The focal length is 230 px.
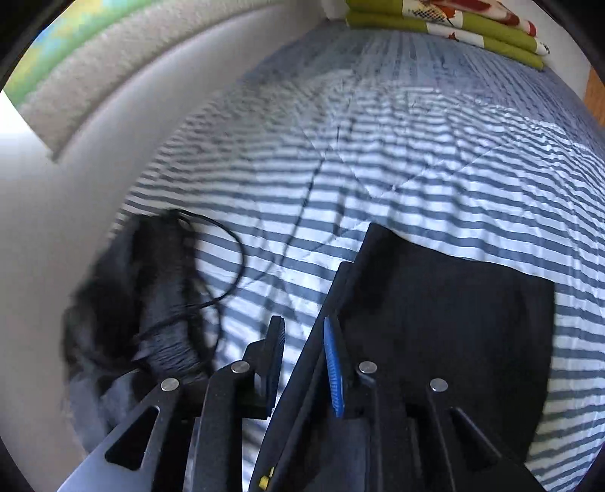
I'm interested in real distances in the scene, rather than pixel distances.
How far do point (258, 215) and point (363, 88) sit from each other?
0.979ft

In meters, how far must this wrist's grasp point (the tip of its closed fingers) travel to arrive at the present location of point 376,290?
0.07

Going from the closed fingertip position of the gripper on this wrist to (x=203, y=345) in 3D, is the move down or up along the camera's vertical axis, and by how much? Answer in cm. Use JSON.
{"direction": "down", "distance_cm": 4.0}

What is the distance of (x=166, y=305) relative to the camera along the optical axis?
201mm

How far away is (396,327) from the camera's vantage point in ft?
0.53

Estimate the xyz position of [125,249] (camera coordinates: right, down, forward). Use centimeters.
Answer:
(-19.2, -1.5, 20.2)

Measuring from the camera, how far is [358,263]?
0.594 feet

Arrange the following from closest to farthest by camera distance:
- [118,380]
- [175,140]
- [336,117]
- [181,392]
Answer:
[181,392]
[118,380]
[336,117]
[175,140]

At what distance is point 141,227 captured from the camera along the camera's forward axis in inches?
8.38

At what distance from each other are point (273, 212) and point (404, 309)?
0.524 ft

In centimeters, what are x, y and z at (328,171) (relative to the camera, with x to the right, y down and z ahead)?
(2.8, -10.2, 24.5)

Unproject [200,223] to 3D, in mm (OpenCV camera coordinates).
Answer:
(-127, -49, 271)

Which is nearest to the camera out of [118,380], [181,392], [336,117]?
[181,392]

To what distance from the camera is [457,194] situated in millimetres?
190

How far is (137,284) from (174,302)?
52 millimetres

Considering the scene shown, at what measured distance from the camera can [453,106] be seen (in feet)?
0.80

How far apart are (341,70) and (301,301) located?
1.583 ft

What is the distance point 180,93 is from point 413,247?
1.907 feet

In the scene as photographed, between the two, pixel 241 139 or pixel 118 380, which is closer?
pixel 118 380

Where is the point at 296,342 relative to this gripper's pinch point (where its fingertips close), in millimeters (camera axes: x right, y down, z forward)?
(-6, 27, 51)

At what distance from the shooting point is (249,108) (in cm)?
37.5

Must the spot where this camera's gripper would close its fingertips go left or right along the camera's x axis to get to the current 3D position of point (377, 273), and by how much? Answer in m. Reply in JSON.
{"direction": "right", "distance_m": 0.059}

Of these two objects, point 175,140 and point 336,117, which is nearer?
point 336,117

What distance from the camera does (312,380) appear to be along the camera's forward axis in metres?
0.15

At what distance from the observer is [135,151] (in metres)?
0.35

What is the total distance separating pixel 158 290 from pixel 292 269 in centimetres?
14.0

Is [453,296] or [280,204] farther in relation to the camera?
[280,204]
